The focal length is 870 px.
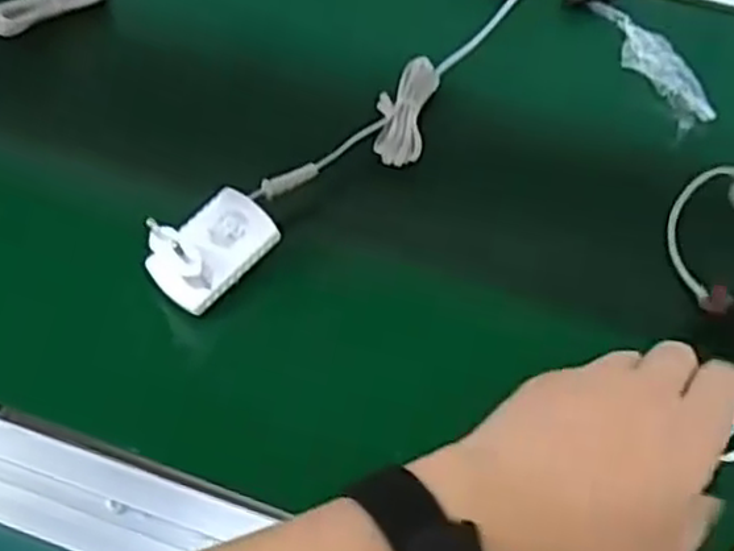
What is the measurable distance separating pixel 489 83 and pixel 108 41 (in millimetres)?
252

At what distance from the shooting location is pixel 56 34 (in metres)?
0.55

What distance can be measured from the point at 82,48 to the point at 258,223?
0.749 ft

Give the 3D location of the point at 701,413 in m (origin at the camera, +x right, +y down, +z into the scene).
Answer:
(0.125, 0.052, 0.327)

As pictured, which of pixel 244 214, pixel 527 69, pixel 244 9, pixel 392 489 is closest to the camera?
pixel 392 489

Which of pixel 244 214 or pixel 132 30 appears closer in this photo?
pixel 244 214

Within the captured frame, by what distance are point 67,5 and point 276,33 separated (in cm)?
16.3

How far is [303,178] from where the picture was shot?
0.45m

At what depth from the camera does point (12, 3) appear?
52.0 cm

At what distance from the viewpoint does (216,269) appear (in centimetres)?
41.1

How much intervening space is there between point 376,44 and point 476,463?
0.47m

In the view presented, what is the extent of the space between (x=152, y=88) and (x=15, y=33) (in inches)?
3.88

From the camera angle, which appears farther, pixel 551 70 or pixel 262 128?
pixel 262 128

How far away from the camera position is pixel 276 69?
0.65m

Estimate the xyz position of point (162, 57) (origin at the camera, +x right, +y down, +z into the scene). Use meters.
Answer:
(-0.141, -0.151, 0.595)

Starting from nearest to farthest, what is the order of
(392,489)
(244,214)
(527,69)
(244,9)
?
1. (392,489)
2. (244,214)
3. (527,69)
4. (244,9)

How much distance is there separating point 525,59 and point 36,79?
12.23 inches

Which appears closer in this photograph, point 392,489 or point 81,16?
point 392,489

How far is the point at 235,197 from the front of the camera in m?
0.43

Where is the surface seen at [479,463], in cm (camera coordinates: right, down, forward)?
(3.7, 6.2, 28.8)

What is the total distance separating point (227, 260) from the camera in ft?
1.36

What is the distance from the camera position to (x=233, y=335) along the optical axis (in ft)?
1.55

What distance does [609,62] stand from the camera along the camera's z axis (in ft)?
1.74
